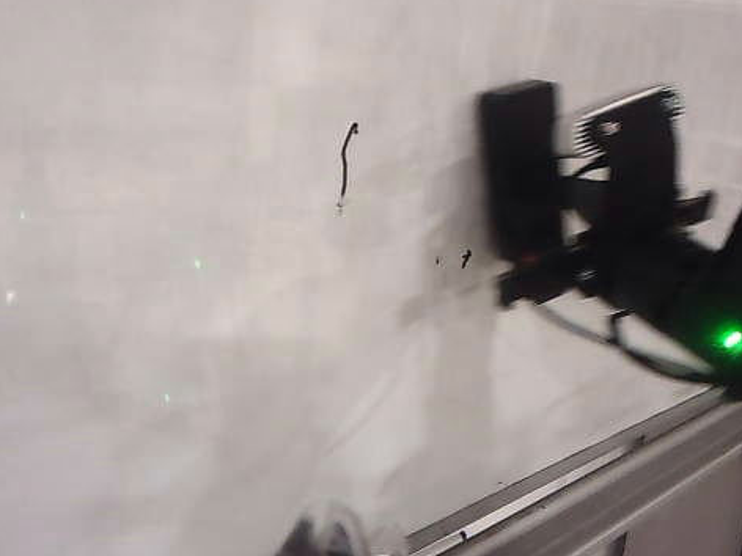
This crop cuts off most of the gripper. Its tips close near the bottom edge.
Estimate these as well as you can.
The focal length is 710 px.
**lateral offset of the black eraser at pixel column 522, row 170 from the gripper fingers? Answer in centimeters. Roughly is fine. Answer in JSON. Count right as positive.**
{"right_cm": 10}

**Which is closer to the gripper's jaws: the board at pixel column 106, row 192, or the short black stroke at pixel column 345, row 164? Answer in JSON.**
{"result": "board"}

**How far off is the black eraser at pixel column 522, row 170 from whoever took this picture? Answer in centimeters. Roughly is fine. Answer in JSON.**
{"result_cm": 49}

